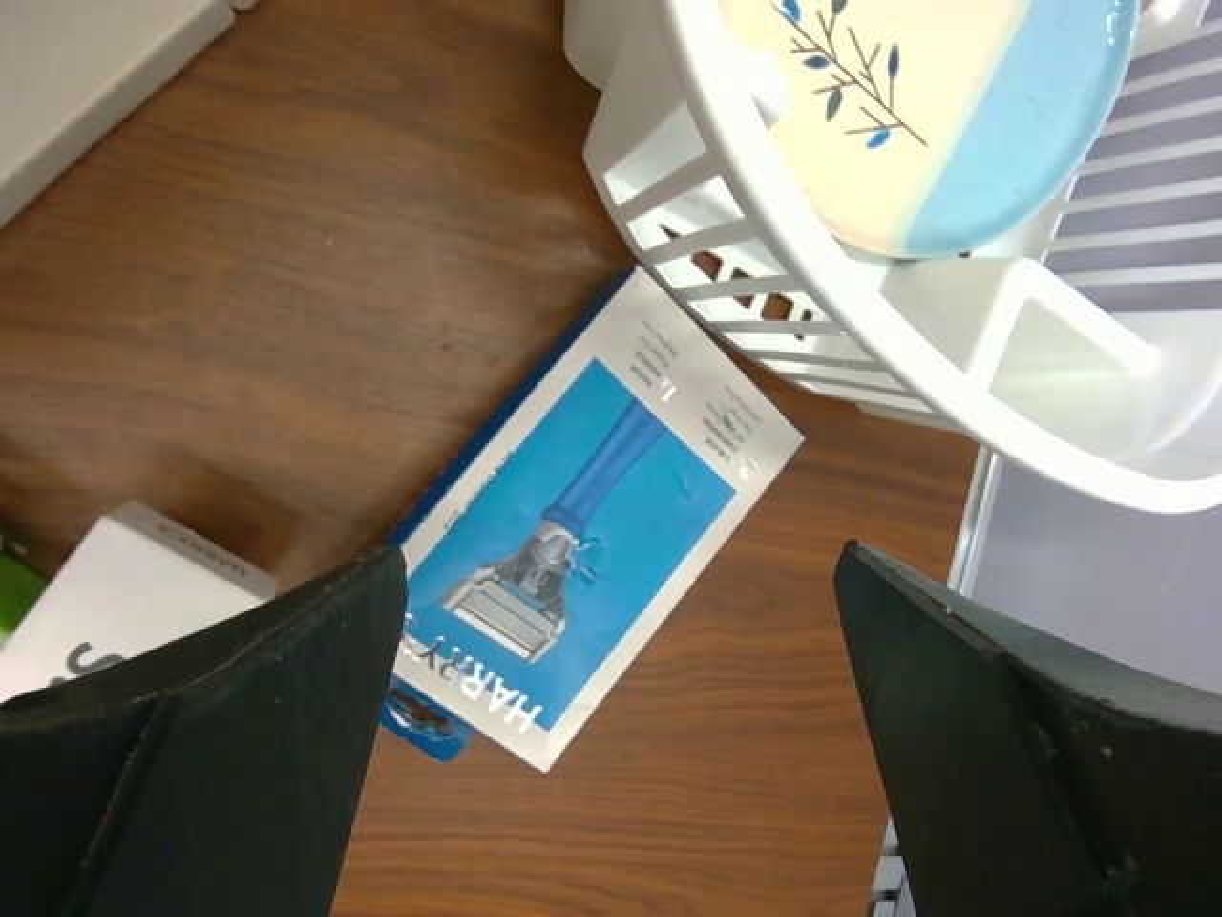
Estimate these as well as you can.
Operator: what length is the box at pixel (562, 535)
A rough figure will do. Write numbers in words.
Robot: two hundred eleven millimetres
Operator: Tell me how wide the box at pixel (562, 535) is. A rough figure will do. Write numbers in words.
Robot: one hundred thirteen millimetres
Operator: Using depth, how far is the box at pixel (562, 535) from the basket at pixel (1062, 344)? A rough figure will do. Write numbers in words.
Robot: two hundred twenty-six millimetres
